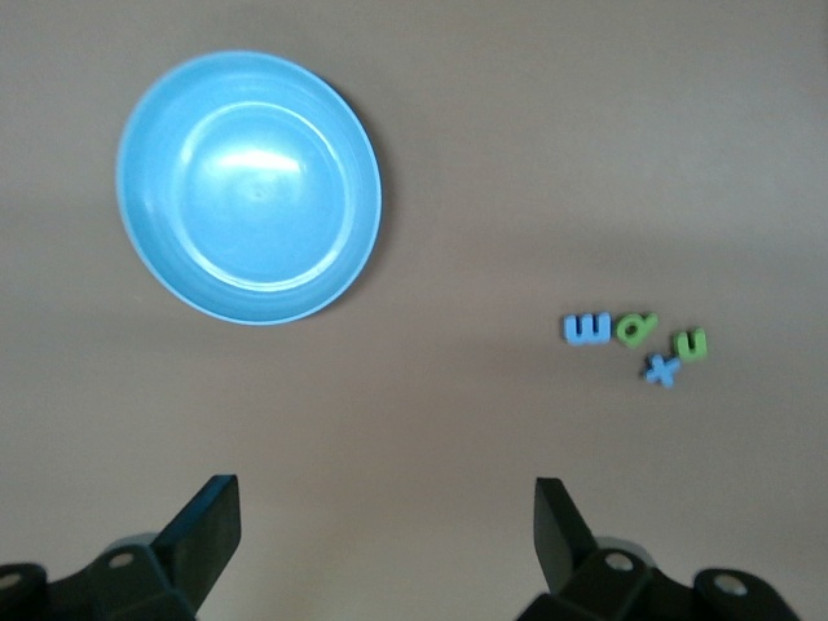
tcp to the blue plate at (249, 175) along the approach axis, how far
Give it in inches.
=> 9.4 in.
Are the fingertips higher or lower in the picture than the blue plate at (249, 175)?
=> Lower.
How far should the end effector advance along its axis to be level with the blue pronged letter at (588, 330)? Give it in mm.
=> 256 mm.
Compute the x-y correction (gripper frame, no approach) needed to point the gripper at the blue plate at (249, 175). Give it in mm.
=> 122 mm to the left, then 152 mm up.
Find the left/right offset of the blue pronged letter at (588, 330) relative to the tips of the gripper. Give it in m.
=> 0.151 m to the right.
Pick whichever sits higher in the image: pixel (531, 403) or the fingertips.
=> Pixel (531, 403).
